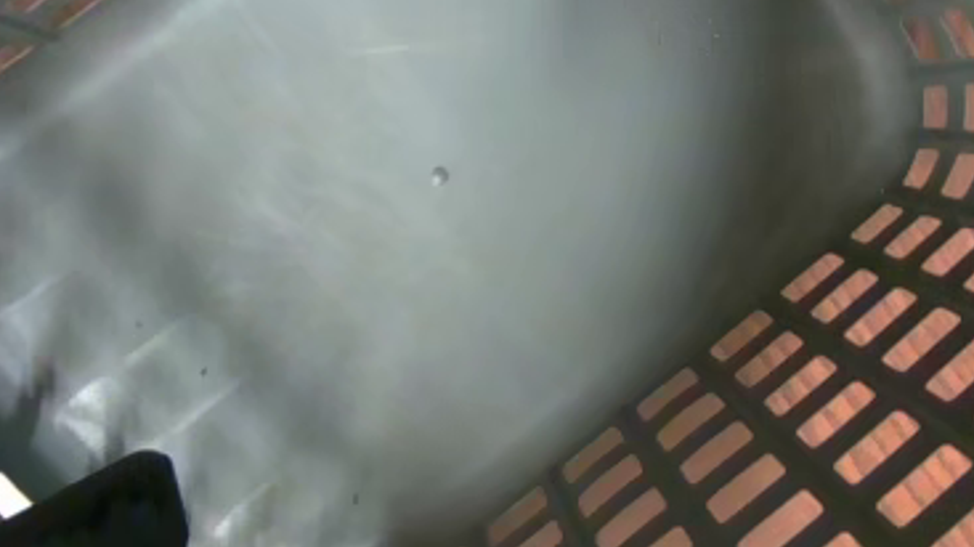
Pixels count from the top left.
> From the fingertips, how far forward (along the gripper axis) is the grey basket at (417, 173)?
23.6 cm.
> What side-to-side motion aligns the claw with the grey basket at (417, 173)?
Left: 6.5 cm.
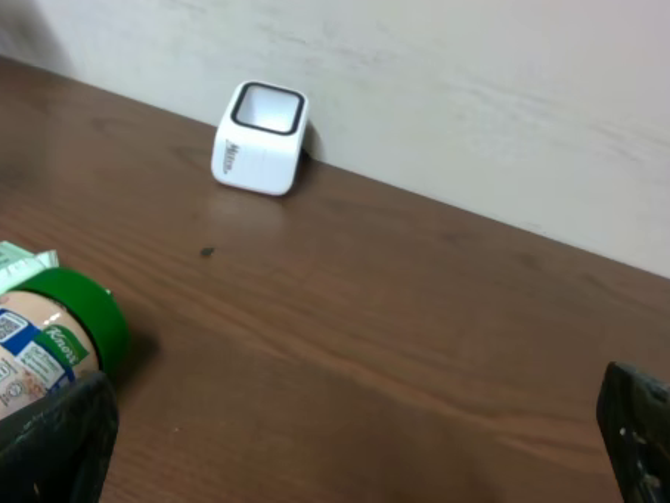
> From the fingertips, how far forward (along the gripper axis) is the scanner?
39.9 cm.
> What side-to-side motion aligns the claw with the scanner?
Left: 8.8 cm.
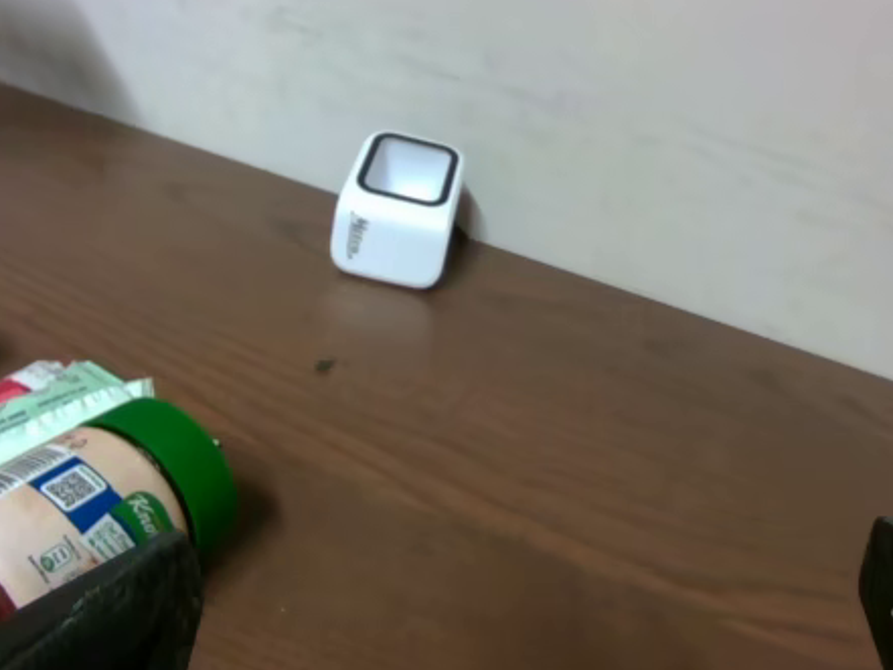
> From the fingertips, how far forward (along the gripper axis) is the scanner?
39.8 cm.
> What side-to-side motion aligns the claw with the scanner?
Left: 8.8 cm.
